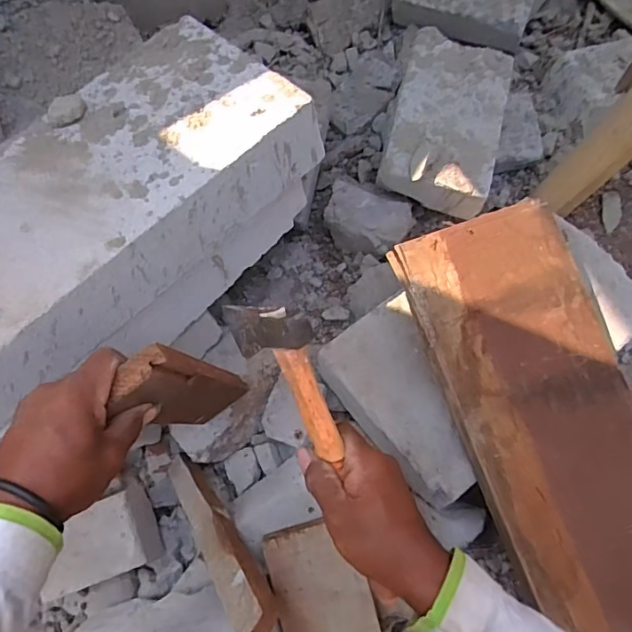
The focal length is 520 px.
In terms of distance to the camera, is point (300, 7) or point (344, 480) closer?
point (344, 480)

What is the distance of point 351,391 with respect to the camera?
54.6 cm

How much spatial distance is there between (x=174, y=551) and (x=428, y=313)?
389mm

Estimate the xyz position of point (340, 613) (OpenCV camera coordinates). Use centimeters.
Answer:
(2.3, 28.3, 49.5)

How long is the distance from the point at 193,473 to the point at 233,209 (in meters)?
0.29

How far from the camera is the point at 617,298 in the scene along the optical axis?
0.59 m

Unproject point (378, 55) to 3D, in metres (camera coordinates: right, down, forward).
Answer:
(0.100, -0.417, 0.833)

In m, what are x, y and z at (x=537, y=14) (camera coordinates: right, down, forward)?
(0.393, -0.535, 0.925)

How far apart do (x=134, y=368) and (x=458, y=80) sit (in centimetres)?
52.0

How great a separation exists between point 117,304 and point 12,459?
0.16 meters

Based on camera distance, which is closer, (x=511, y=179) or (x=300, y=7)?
(x=511, y=179)

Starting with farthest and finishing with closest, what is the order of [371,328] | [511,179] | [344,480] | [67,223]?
[511,179], [371,328], [67,223], [344,480]

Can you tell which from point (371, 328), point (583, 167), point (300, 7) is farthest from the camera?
point (300, 7)

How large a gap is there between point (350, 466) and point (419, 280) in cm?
20.1

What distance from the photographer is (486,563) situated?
57.6 centimetres

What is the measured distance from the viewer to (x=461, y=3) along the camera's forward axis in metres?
0.79

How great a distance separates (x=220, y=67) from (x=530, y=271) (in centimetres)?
36.7

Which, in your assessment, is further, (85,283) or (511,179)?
(511,179)

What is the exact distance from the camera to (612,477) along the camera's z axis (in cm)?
51.0

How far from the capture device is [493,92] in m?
0.64

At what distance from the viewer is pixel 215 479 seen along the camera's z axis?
61.5 cm

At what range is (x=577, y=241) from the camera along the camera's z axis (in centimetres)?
61.9

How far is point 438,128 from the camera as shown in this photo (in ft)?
2.04
